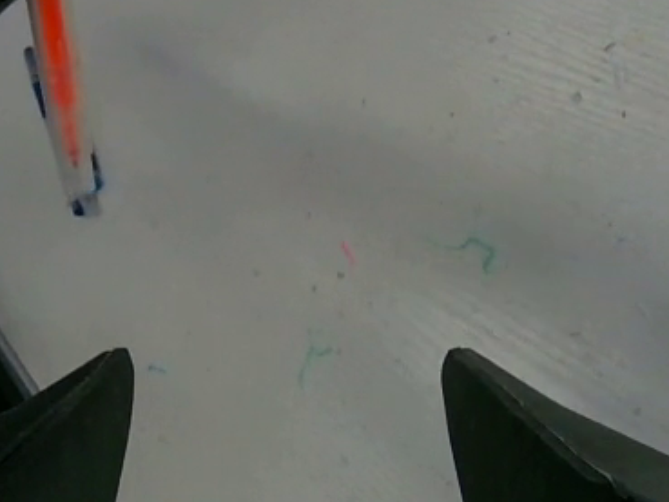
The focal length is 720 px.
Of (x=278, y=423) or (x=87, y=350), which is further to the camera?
(x=87, y=350)

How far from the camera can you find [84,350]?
1.388 feet

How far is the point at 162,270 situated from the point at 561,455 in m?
0.318

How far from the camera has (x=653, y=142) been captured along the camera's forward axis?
9.01 inches

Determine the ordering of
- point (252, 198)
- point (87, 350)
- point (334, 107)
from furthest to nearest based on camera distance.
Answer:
1. point (87, 350)
2. point (252, 198)
3. point (334, 107)

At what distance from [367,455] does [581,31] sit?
0.580ft

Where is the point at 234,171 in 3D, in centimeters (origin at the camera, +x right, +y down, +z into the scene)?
(-5.0, -4.0, 35.2)

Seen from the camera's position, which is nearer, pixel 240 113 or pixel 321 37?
pixel 321 37

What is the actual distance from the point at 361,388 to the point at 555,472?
20.7cm

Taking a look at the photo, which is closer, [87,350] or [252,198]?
[252,198]

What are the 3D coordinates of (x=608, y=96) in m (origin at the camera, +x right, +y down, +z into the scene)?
(0.090, -0.051, 0.239)

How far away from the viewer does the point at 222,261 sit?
0.352 m

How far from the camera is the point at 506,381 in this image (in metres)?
0.121

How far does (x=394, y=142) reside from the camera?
293mm

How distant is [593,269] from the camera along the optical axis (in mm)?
237

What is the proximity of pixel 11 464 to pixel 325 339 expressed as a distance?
225 millimetres

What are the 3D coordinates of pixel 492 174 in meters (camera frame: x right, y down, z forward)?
(0.057, -0.028, 0.263)

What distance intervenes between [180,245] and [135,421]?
10.0 cm

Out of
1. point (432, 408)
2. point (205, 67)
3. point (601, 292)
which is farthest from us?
point (205, 67)

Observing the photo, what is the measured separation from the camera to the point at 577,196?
243 mm

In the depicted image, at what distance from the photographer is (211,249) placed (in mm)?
358

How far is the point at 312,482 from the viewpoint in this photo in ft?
0.995

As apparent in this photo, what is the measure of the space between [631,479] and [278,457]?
25.2 centimetres
